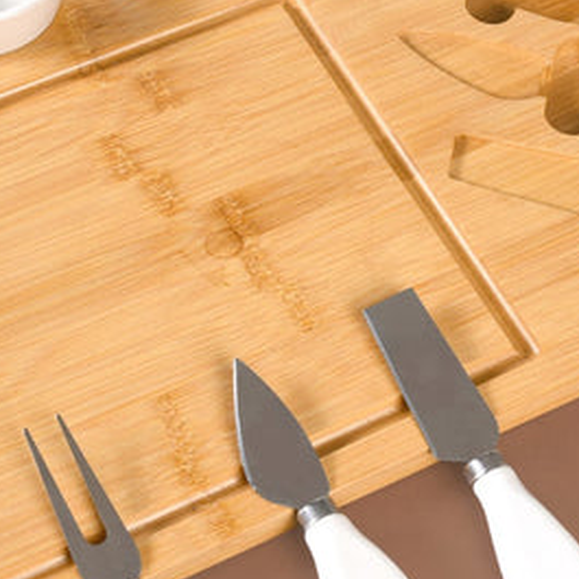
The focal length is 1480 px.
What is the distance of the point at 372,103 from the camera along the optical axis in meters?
0.77

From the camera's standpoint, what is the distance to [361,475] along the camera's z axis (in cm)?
67

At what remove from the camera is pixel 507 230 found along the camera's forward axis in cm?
73

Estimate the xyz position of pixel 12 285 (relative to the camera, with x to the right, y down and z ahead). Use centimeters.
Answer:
(-13, 0, 71)

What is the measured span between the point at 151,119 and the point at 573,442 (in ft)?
0.87

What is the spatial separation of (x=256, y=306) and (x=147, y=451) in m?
0.09

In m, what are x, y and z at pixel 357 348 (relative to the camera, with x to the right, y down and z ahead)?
(0.03, 0.03, 0.70)

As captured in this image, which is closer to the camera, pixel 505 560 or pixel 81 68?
pixel 505 560

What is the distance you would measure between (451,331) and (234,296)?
104 mm

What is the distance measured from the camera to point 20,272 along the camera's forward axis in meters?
0.71

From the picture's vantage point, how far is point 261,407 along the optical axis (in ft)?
2.21

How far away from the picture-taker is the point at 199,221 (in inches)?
28.8

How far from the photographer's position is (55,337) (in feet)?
2.28

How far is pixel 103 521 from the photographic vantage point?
0.64 m

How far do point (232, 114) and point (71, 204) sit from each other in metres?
0.10

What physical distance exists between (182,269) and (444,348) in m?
0.13

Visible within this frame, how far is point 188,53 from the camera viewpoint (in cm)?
78

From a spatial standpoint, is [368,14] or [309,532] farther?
[368,14]

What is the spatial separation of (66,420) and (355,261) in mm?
160

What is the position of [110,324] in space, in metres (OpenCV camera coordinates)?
(-0.08, 0.02, 0.70)
